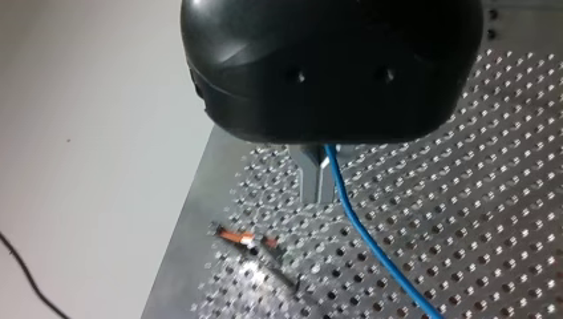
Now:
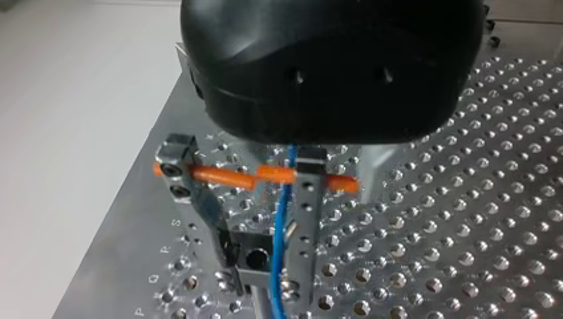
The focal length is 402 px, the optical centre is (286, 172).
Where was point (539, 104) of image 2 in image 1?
[531, 102]
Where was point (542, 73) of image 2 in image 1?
[546, 69]
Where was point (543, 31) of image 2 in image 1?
out of view
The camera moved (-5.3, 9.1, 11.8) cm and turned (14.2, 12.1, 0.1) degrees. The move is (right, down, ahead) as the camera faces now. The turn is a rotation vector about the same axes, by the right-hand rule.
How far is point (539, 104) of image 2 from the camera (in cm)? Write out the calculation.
Match in image 1: (531, 102)
Lens distortion: small
Corrected for the turn = (531, 102) rotated by (-14.2, -12.1, -0.1) degrees = (424, 204)
Disparity in x = 424 - 539 = -115 px
Pixels from centre = 424 - 286 = 138 px
Depth = (focal length × move right - pixels from centre × move ahead) / disparity = (402 × (-5.3) - 138 × 11.8) / (-115) = (-2130.6 - 1628.4) / (-115) = -3759 / (-115) = 32.7 cm
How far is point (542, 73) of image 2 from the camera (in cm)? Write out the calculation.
Match in image 1: (546, 69)
Lens distortion: small
Corrected for the turn = (546, 69) rotated by (-14.2, -12.1, -0.1) degrees = (433, 176)
Disparity in x = 433 - 542 = -109 px
Pixels from centre = 433 - 286 = 147 px
Depth = (focal length × move right - pixels from centre × move ahead) / disparity = (402 × (-5.3) - 147 × 11.8) / (-109) = (-2130.6 - 1734.6) / (-109) = -3865.2 / (-109) = 35.5 cm
